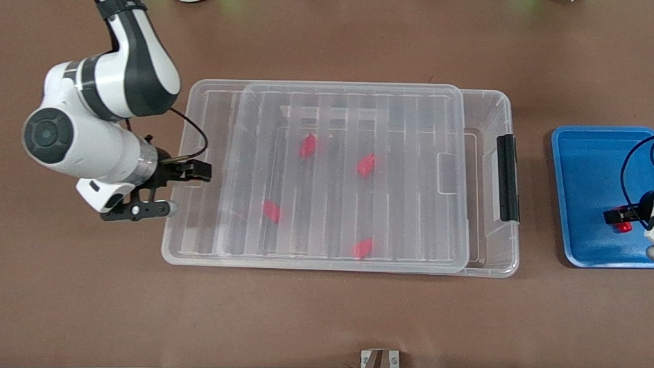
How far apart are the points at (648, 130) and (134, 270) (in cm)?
128.8
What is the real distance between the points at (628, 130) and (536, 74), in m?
0.266
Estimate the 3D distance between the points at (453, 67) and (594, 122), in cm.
38.9
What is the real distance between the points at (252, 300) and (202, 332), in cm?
12.5
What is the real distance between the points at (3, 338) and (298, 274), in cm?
65.9
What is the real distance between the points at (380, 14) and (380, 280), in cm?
71.6
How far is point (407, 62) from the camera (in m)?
1.229
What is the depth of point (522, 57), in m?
1.221
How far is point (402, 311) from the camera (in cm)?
100.3
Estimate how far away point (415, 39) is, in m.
1.243
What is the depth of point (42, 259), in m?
1.052
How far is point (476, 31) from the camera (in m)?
1.253
